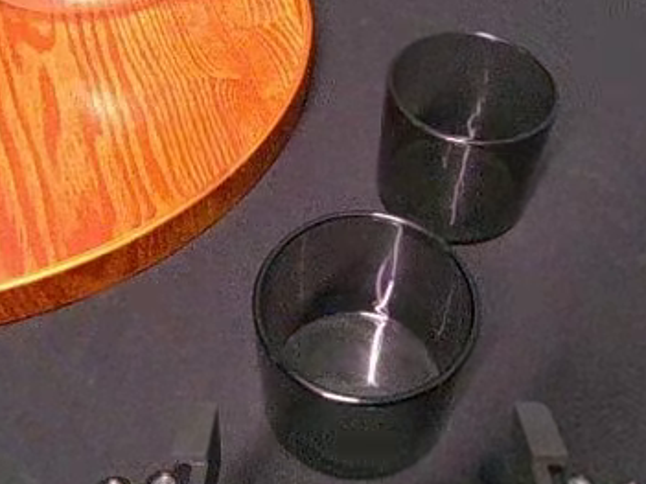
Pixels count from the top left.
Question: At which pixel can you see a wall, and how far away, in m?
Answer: This image doesn't seem to have a wall in it.

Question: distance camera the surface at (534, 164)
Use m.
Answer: About 0.273 metres.

